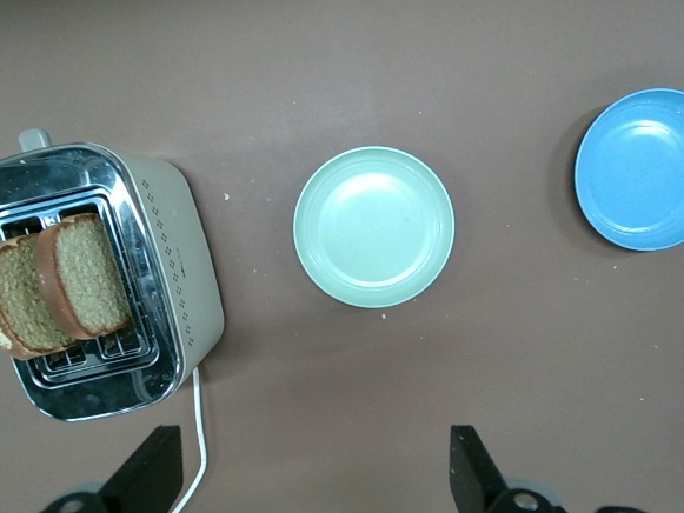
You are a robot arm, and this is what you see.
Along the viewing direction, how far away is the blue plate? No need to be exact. 57cm
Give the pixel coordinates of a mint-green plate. (373, 225)
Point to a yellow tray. Yellow tray not visible
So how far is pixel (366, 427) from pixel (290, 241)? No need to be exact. 27cm
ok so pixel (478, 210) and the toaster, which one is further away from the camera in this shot Pixel (478, 210)
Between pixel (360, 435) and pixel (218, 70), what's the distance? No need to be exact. 51cm
